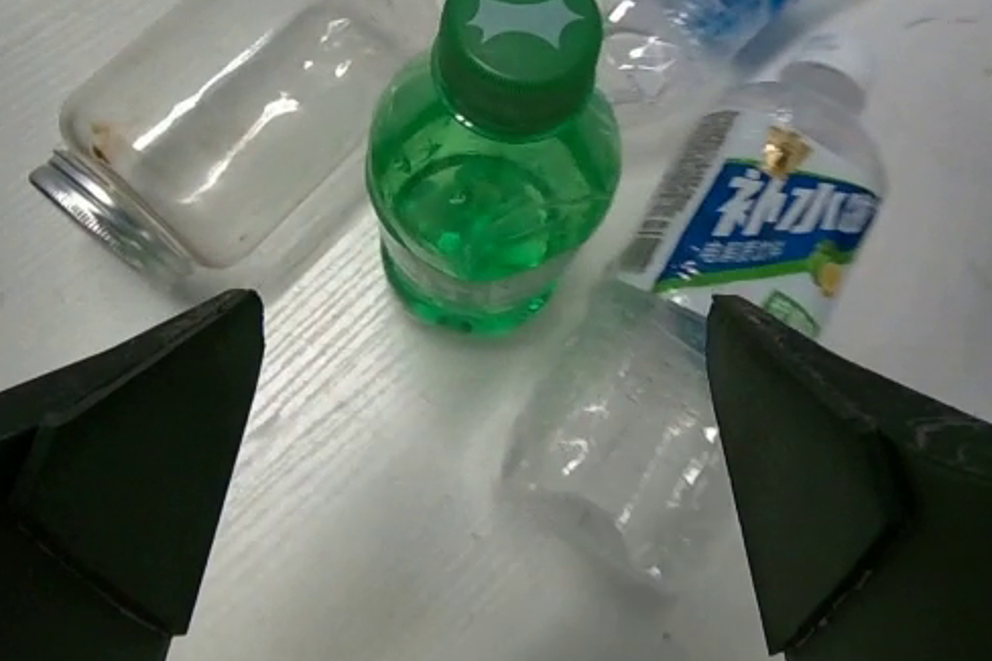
Measured along its longest side, the silver cap at pixel (66, 179) is about 4.9 cm.
The depth of the blue label at pixel (757, 226) is 23.8 cm.
The silver cap at pixel (66, 179) lies at roughly 22.3 cm from the camera.
Side to side, the width of the silver cap at pixel (66, 179) is about 1.3 cm.
